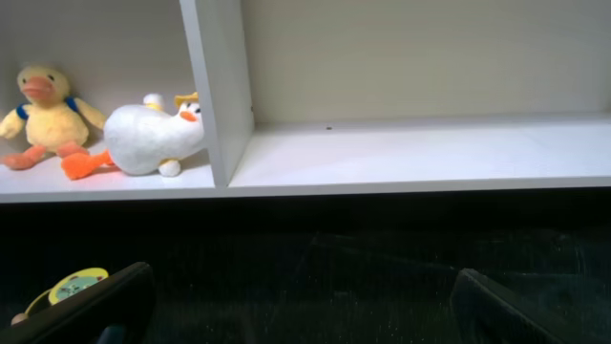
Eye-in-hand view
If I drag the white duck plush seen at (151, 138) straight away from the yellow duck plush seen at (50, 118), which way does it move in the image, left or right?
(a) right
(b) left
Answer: a
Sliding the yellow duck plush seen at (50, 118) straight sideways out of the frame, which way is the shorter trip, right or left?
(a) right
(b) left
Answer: b
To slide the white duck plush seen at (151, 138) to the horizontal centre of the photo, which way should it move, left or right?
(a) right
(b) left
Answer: a
